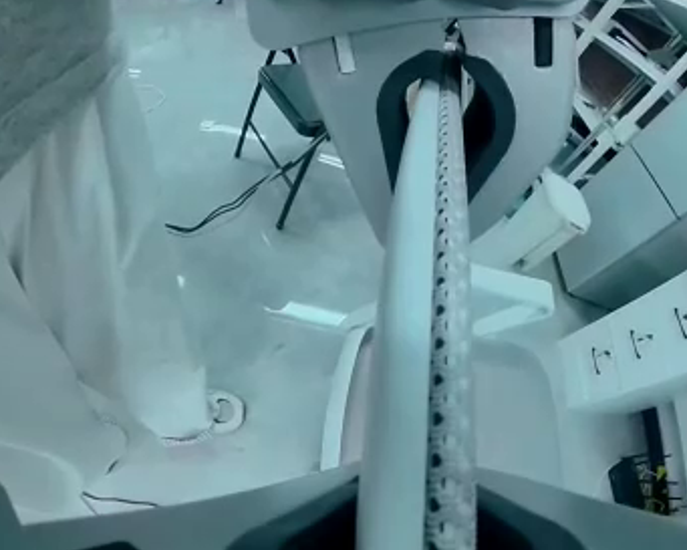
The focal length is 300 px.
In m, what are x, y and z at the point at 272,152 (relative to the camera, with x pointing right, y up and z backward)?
(-0.322, 0.544, -1.342)

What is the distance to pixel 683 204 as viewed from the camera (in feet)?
2.318

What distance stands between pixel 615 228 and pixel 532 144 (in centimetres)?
150.5

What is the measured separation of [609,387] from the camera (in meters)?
0.799

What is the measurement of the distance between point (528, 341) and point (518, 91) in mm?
1320

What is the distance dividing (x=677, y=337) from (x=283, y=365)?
1.263 meters

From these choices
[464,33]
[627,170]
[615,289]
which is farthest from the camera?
[615,289]

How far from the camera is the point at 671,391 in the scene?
66.6 centimetres

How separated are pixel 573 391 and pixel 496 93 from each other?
1.375 metres

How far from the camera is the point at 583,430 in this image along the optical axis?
925 millimetres

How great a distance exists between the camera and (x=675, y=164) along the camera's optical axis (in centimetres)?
75.0

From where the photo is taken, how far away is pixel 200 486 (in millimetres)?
665

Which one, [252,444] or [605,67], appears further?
[605,67]

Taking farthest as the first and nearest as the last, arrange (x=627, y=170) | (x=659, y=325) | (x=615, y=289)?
1. (x=615, y=289)
2. (x=627, y=170)
3. (x=659, y=325)

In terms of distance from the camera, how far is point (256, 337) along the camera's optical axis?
35.67 inches

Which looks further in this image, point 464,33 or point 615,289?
point 615,289

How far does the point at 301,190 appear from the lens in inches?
49.34

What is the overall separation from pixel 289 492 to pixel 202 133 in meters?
1.570

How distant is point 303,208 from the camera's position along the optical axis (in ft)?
3.944

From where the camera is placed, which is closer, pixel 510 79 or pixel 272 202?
pixel 510 79

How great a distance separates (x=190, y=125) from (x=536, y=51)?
1.619m

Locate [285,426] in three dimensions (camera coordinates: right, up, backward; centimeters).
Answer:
(-17.4, -40.9, -78.5)

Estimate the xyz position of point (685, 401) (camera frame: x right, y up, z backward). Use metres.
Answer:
(1.386, -0.500, -0.680)
